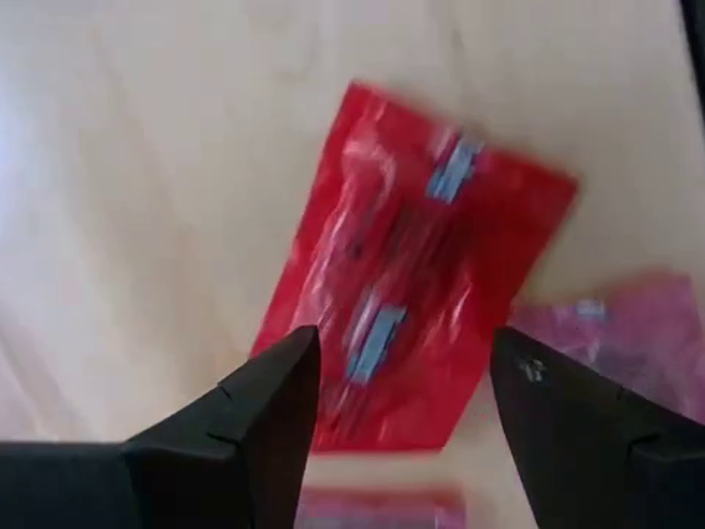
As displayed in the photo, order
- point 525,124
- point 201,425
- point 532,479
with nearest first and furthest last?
point 201,425 → point 532,479 → point 525,124

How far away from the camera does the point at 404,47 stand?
122 mm

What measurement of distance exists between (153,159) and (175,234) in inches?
0.91

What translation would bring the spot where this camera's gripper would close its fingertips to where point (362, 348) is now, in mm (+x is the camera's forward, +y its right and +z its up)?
(30, -11, -5)

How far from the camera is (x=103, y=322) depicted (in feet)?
0.533

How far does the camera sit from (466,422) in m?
0.148

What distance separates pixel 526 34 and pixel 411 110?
0.033m

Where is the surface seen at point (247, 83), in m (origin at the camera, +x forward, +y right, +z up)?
(0.131, -0.029, 0.050)

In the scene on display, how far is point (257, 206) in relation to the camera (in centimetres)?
14.1

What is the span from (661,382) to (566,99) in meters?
0.083

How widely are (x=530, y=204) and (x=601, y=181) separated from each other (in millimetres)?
19

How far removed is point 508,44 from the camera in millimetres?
117

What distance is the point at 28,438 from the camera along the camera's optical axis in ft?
0.603

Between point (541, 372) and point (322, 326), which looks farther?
point (322, 326)

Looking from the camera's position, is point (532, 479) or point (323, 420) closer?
point (532, 479)

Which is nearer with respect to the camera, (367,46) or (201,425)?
(201,425)

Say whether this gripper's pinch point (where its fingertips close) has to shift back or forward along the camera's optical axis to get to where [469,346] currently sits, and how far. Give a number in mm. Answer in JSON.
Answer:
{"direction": "forward", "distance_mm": 27}

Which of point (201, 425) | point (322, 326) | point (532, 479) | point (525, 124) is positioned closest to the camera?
point (201, 425)

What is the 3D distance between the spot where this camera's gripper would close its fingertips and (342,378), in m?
0.041

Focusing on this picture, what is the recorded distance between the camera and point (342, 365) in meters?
0.142

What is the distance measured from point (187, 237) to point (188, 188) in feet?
0.049

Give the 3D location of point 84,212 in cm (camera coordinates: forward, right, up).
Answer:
(15.2, -8.4, 1.6)

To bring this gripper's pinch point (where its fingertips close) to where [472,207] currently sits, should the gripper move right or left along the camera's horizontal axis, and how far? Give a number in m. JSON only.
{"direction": "right", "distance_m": 0.019}

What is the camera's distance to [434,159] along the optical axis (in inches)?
4.95

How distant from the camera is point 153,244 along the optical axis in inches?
5.93

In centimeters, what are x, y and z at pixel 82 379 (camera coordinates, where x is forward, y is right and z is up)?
(17.1, -9.6, -4.1)

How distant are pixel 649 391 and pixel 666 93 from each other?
0.265 ft
